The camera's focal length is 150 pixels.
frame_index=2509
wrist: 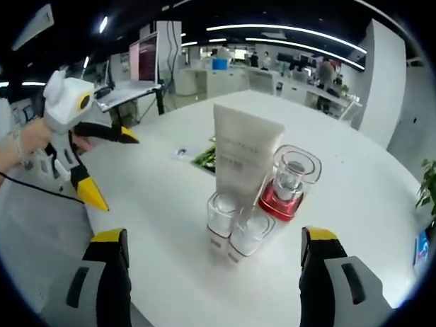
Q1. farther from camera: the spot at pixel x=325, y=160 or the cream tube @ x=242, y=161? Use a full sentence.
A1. Of the spot at pixel x=325, y=160 and the cream tube @ x=242, y=161, the one sitting further away is the spot at pixel x=325, y=160.

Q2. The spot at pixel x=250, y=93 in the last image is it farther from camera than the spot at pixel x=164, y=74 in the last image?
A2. no

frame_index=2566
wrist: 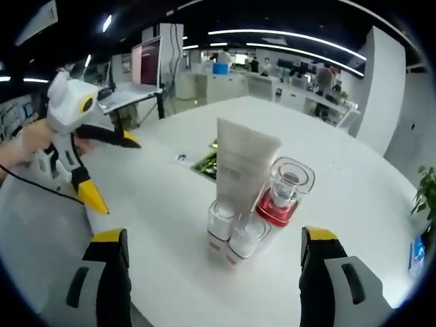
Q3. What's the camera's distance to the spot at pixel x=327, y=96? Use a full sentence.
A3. From where the picture was taken, the spot at pixel x=327, y=96 is about 226.0 cm away.

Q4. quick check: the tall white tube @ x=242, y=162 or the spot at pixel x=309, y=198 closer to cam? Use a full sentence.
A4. Looking at the tall white tube @ x=242, y=162 and the spot at pixel x=309, y=198, the camera sits closer to the tall white tube @ x=242, y=162.

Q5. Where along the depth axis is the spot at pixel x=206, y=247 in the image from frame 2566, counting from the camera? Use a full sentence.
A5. The distance between the camera and the spot at pixel x=206, y=247 in the image from frame 2566 comes out to 21.3 cm.

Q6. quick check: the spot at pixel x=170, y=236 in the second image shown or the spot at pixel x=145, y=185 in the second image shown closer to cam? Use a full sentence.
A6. For the spot at pixel x=170, y=236 in the second image shown versus the spot at pixel x=145, y=185 in the second image shown, closer to the camera is the spot at pixel x=170, y=236 in the second image shown.

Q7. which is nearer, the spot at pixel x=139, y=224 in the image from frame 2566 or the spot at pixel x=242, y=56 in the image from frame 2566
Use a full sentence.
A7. Of the two, the spot at pixel x=139, y=224 in the image from frame 2566 and the spot at pixel x=242, y=56 in the image from frame 2566, the one nearest the camera is the spot at pixel x=139, y=224 in the image from frame 2566.

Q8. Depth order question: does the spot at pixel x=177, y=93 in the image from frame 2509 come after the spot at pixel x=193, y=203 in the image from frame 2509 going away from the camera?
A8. yes

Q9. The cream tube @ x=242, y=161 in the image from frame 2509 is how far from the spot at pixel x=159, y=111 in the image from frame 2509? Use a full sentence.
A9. The real-world distance between the spot at pixel x=159, y=111 in the image from frame 2509 and the cream tube @ x=242, y=161 in the image from frame 2509 is approximately 77.7 cm.

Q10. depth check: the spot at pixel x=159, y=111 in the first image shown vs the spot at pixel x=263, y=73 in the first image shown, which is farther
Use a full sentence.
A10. As for the spot at pixel x=159, y=111 in the first image shown and the spot at pixel x=263, y=73 in the first image shown, the farther away is the spot at pixel x=263, y=73 in the first image shown.

